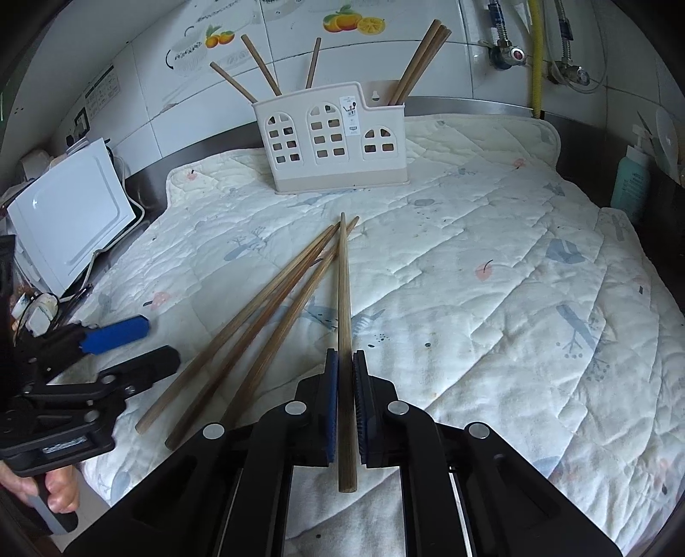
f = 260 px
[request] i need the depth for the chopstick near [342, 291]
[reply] 171 mm
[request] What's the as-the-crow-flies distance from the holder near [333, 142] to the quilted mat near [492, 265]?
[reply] 236 mm
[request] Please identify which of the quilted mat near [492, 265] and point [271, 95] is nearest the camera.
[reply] the quilted mat near [492, 265]
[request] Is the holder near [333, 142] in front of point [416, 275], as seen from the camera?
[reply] nope
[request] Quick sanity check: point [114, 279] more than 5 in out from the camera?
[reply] yep
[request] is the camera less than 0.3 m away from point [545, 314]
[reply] yep
